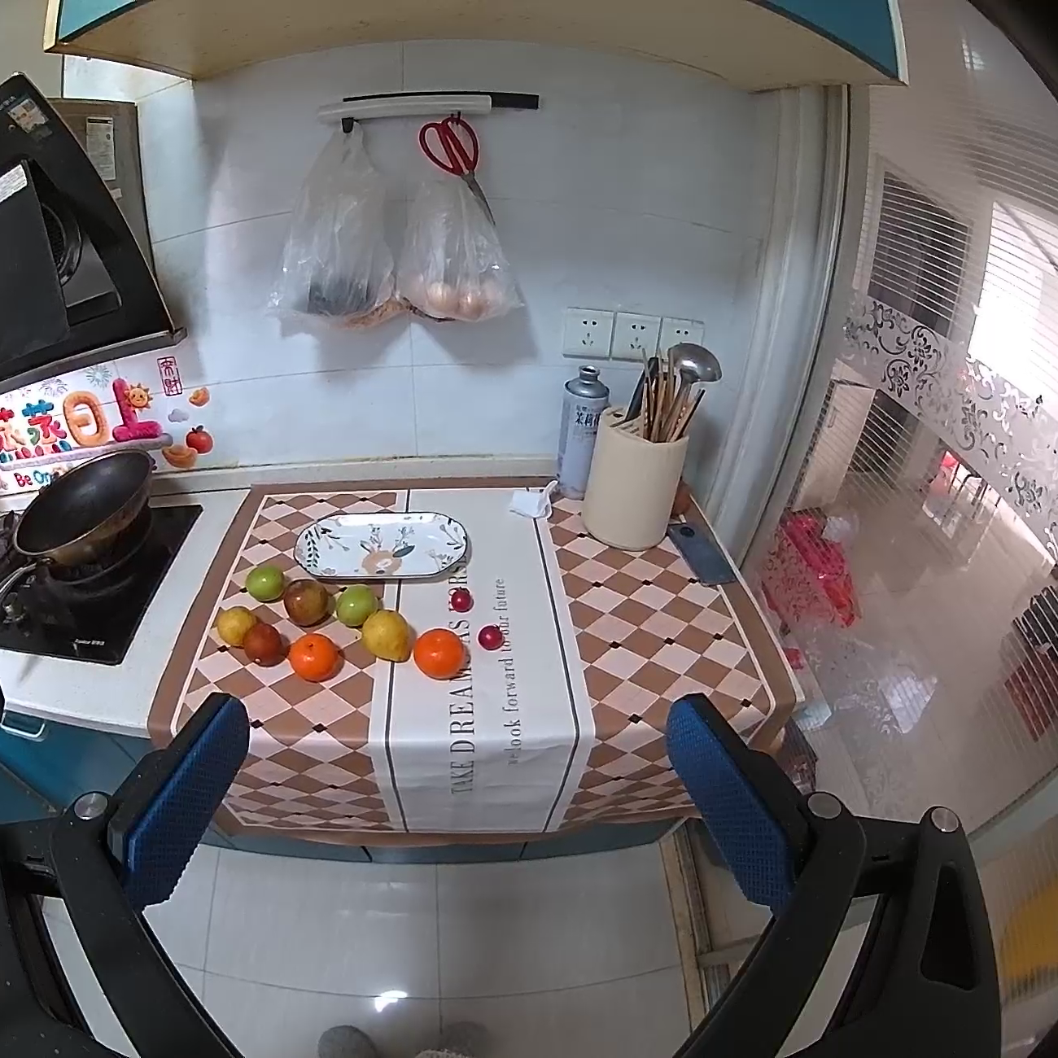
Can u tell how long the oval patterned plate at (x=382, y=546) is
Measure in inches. 11.4 in.
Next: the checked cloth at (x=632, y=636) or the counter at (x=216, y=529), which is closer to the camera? The checked cloth.
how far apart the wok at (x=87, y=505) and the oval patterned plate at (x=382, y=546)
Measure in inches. 24.7 in.
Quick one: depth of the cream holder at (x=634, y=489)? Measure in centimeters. 75.5 cm.
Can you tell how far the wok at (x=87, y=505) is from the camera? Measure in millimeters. 811 mm.
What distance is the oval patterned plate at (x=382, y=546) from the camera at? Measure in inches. 32.6 in.
